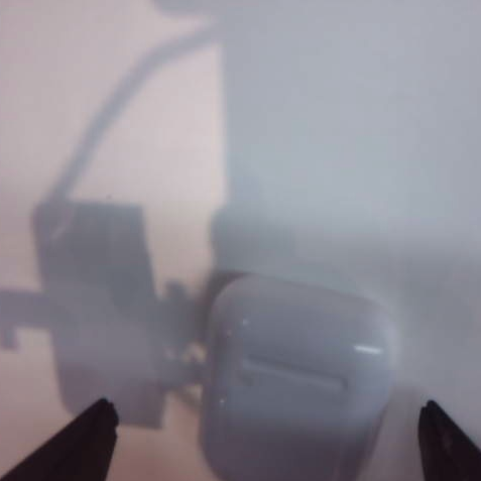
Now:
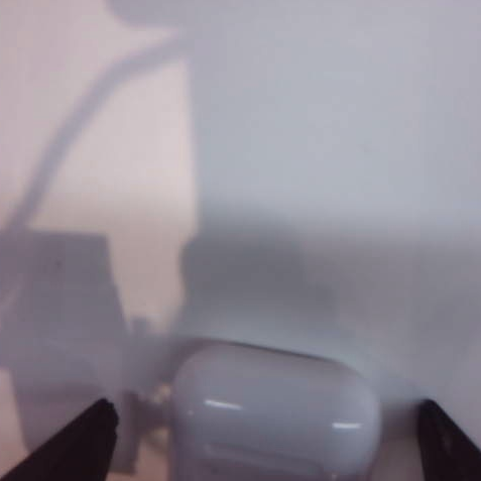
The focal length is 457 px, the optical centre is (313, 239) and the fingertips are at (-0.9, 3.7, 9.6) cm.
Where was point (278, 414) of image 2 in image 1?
[308, 334]
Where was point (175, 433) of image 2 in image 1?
[214, 352]
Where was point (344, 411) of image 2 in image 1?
[367, 336]
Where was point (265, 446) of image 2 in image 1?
[296, 360]
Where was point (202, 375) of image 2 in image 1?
[239, 300]
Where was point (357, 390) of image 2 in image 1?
[378, 322]
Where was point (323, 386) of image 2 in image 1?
[347, 315]
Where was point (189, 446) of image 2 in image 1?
[227, 364]
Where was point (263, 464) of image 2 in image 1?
[294, 377]
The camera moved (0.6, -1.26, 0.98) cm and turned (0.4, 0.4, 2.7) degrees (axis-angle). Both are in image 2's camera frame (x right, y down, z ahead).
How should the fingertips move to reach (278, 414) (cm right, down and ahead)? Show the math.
Match in image 1: (308, 334)
Lens distortion: small
Without the rotation = (308, 334) rotated by (-0.4, -0.4, -2.7) degrees = (309, 338)
Parallax in y = 338 − 414 = -76 px
Pixels from centre = 338 − 239 = 99 px
Depth = (focal length × move down − pixels from centre × move ahead) / parallax = (457 × (-1.26) − 99 × 0.98) / (-76) = (-575.82 − 97.02) / (-76) = -672.84 / (-76) = 8.9 cm
Right of the camera = (x − centre x) × depth / focal length = (278 − 313) × 8.9 / 457 = -0.7 cm
Down from the camera = (y − centre y) × depth / focal length = (414 − 239) × 8.9 / 457 = 3.4 cm
Offset = (right, down, depth) − fingertips = (-0.7, 3.4, 8.9) − (-0.9, 3.7, 9.6) = (0.2, -0.3, -0.7) cm
Between the fingers? yes
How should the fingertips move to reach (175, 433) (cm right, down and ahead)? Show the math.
Match in image 1: (214, 352)
Lens distortion: small
Without the rotation = (214, 352) rotated by (-0.4, -0.4, -2.7) degrees = (216, 360)
Parallax in y = 360 − 433 = -73 px
Pixels from centre = 360 − 239 = 121 px
Depth = (focal length × move down − pixels from centre × move ahead) / parallax = (457 × (-1.26) − 121 × 0.98) / (-73) = (-575.82 − 118.58) / (-73) = -694.4 / (-73) = 9.5 cm
Right of the camera = (x − centre x) × depth / focal length = (175 − 313) × 9.5 / 457 = -2.9 cm
Down from the camera = (y − centre y) × depth / focal length = (433 − 239) × 9.5 / 457 = 4.0 cm
Offset = (right, down, depth) − fingertips = (-2.9, 4.0, 9.5) − (-0.9, 3.7, 9.6) = (-2.0, 0.3, -0.1) cm
Between the fingers? yes
